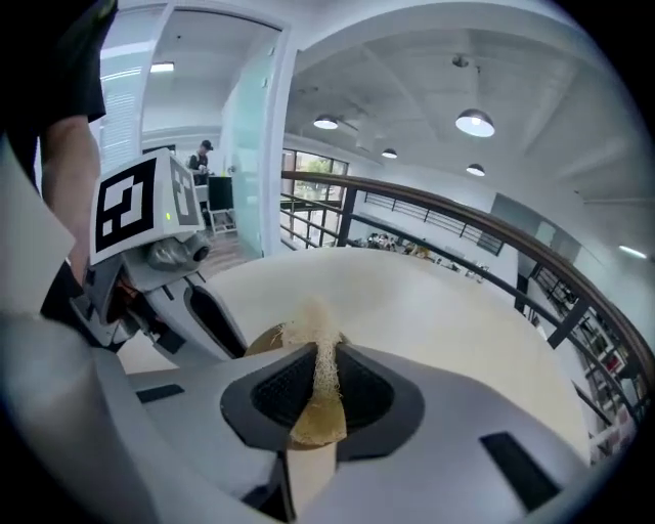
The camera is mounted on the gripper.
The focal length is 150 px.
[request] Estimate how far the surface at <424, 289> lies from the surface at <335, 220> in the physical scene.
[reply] ~5.40 metres.
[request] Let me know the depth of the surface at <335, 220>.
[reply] ~5.48 metres.
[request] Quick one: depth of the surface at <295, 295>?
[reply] ~0.28 metres.
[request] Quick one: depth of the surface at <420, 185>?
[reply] ~3.55 metres.
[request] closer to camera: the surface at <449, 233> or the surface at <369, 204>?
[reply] The surface at <449, 233>.
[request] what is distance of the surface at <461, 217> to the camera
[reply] ~0.48 metres.
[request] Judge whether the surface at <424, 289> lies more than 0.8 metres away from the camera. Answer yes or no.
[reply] No.
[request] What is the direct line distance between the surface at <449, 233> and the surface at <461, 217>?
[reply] ~4.13 metres.
